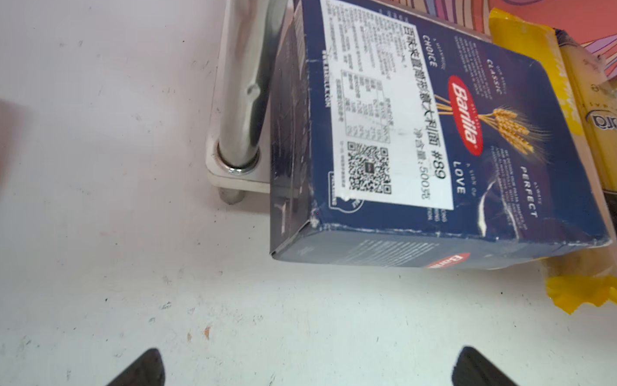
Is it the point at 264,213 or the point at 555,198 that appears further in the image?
the point at 264,213

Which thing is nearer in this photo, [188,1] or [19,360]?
[19,360]

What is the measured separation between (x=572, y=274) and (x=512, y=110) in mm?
136

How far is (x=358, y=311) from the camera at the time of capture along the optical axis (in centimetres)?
25.2

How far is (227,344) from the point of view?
8.41 inches

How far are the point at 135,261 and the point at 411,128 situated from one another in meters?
0.207

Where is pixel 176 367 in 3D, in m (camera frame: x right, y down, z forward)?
(-0.091, 0.113, 0.199)

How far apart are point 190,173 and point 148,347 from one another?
0.127 metres

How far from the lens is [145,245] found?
0.723 ft

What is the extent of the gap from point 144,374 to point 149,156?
0.199 metres

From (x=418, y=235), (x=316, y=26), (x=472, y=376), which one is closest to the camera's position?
(x=472, y=376)

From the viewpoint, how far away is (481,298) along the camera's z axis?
11.63 inches

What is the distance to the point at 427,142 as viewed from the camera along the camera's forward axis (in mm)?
151

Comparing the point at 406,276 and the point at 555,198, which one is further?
the point at 406,276

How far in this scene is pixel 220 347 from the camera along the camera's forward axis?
212 millimetres

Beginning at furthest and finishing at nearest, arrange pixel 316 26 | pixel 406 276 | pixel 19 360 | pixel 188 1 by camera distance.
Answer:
1. pixel 188 1
2. pixel 406 276
3. pixel 19 360
4. pixel 316 26

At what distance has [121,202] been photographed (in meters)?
0.226

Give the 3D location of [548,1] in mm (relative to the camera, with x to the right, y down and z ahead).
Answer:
(381, -283, 473)

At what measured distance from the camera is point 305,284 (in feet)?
0.811

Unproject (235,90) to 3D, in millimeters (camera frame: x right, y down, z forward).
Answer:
(-34, -44, 134)

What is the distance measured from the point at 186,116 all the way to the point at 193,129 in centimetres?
1.4

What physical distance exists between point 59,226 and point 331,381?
0.751 ft

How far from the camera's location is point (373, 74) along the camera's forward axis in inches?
6.09
